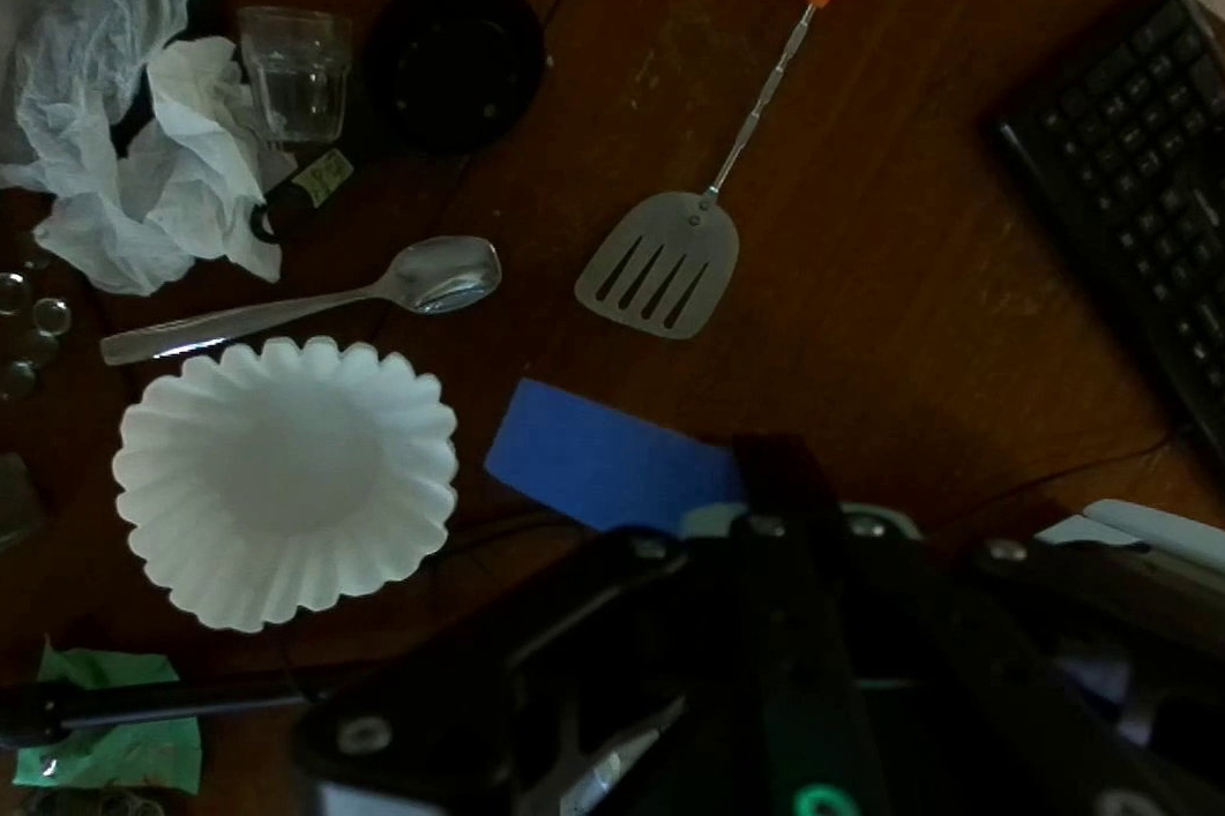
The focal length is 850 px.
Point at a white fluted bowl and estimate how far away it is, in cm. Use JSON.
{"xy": [286, 462], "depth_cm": 45.3}
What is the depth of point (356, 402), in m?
0.446
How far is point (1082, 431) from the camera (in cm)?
52.3
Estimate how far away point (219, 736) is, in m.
0.475
